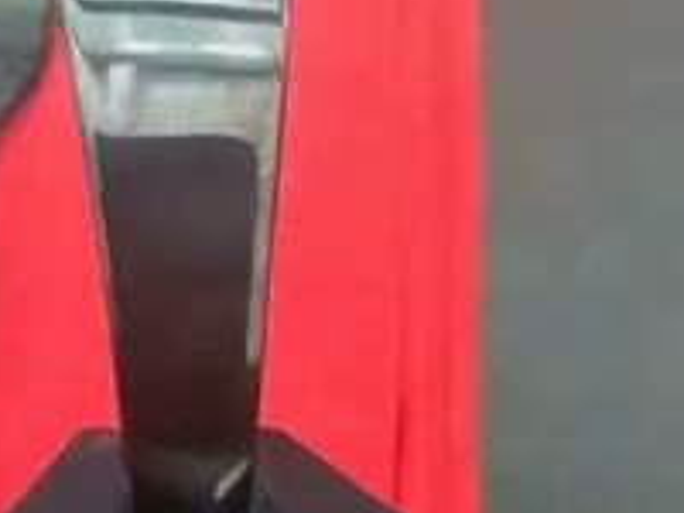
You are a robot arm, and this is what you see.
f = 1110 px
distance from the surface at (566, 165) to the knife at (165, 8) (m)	0.067
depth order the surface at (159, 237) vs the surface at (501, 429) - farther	surface at (501, 429)
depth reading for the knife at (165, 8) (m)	0.081
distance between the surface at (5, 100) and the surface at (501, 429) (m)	0.066
